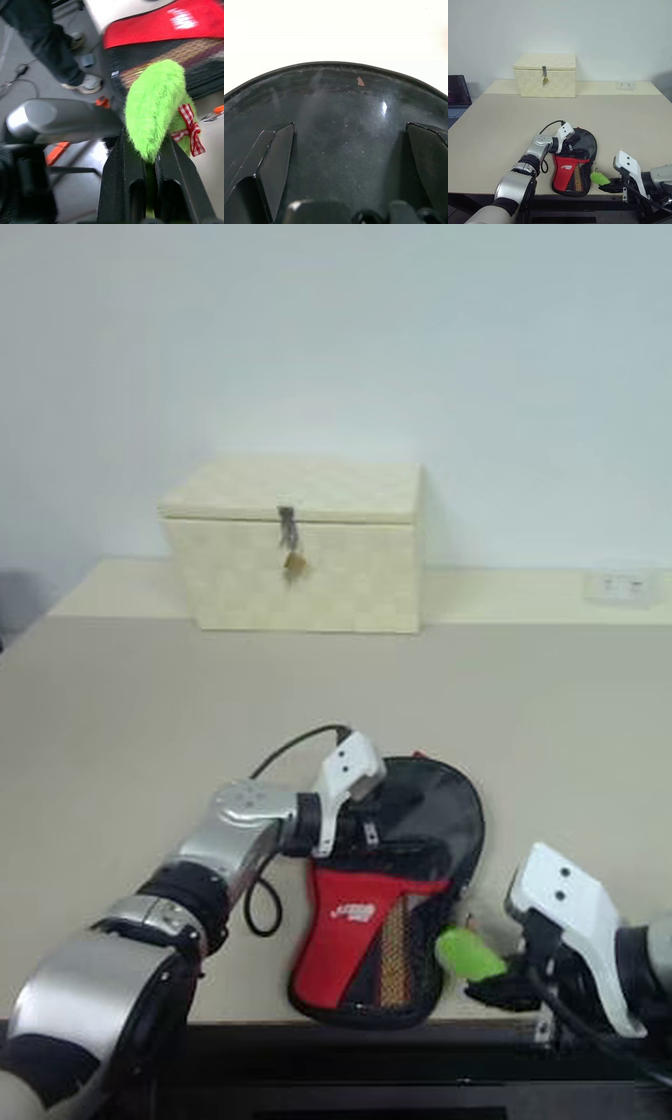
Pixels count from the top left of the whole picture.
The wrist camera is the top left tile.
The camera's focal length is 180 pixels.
The fuzzy green zip tag at (156,101) appears at a camera distance of 0.069 metres.
When the point at (75,79) and the point at (130,149) are compared by distance to the camera, the closer is the point at (130,149).
The point at (65,151) is at a depth of 1.042 metres.
The scene depth at the point at (86,157) is 1.002 metres.
The distance between the lens and the point at (163,75) is 0.074 metres.
The z-distance from the camera to the point at (181,91) is 0.075 metres.
The distance separating the fuzzy green zip tag at (156,101) and the point at (75,79) is roughly 1.000 metres.
